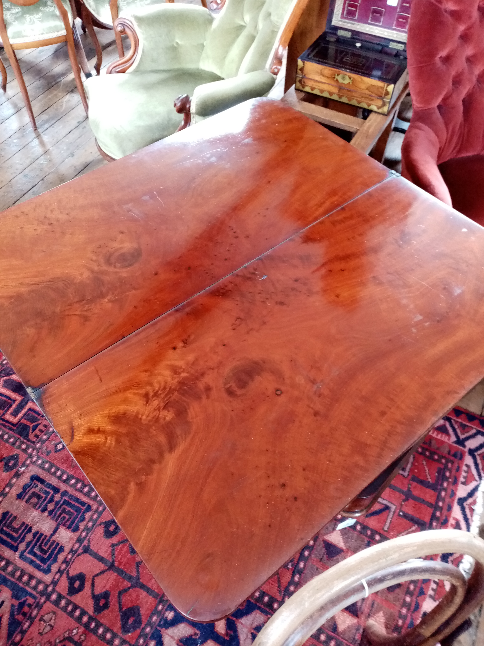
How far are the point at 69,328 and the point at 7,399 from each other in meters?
0.91

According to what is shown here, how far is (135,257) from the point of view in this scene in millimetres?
1017

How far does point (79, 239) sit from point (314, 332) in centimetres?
58

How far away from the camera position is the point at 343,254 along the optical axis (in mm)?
1018

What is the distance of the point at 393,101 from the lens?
175 centimetres

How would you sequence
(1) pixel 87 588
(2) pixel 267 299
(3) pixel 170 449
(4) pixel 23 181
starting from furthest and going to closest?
(4) pixel 23 181
(1) pixel 87 588
(2) pixel 267 299
(3) pixel 170 449

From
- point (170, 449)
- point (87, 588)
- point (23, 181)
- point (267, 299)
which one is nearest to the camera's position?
point (170, 449)

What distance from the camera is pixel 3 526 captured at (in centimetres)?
135

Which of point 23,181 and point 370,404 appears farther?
point 23,181

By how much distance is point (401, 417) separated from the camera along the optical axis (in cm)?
78

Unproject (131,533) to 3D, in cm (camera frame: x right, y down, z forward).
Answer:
(-16, 31, 66)

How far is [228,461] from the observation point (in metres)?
0.73

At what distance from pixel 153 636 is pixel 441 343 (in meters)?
1.03

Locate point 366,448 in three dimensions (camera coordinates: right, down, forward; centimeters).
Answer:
(21, 21, 74)

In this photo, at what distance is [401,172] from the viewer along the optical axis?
55.8 inches

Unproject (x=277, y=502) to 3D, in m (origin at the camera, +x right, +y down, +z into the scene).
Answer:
(0.05, 0.27, 0.69)

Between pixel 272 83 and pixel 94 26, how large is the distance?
2021 mm

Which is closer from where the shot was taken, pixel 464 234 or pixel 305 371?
pixel 305 371

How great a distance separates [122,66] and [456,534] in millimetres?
2157

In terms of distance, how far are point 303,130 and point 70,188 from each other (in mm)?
669

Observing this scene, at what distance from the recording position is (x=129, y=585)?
4.07ft

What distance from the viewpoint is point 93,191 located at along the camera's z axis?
1146 mm

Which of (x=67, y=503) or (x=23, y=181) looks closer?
(x=67, y=503)
